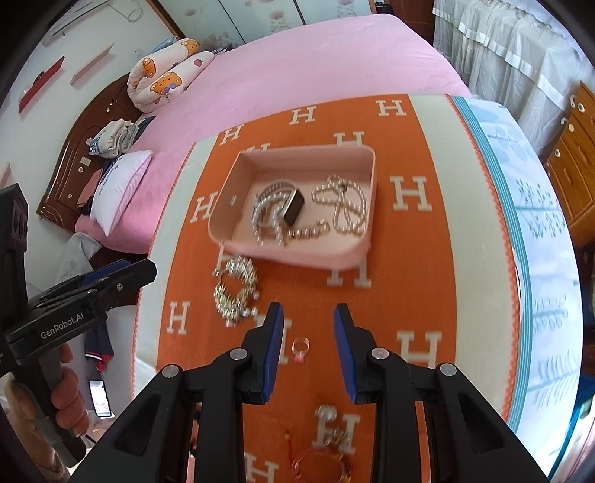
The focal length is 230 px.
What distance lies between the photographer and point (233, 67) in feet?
3.593

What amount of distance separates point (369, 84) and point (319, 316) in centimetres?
72.3

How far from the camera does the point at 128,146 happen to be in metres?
1.208

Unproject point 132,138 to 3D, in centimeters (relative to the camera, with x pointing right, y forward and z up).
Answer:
(-138.2, 121.9, 91.7)

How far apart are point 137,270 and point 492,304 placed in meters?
0.340

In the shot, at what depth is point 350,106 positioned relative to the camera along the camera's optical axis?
1.203ft

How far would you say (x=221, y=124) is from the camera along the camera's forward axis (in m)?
0.775

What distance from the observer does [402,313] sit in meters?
0.224

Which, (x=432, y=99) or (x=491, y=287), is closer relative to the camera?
(x=491, y=287)

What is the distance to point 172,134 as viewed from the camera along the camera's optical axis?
93.7 centimetres

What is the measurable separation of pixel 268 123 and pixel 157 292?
0.397 metres

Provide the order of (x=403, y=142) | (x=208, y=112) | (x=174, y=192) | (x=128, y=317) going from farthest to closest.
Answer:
(x=208, y=112) → (x=128, y=317) → (x=174, y=192) → (x=403, y=142)

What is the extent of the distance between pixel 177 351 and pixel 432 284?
362mm

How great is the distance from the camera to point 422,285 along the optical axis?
0.744 ft

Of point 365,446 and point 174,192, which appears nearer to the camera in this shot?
point 365,446

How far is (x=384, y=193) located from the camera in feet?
0.922

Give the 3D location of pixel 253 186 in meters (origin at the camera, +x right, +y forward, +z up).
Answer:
(-0.086, 0.343, 0.109)

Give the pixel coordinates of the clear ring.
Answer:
[300, 346]
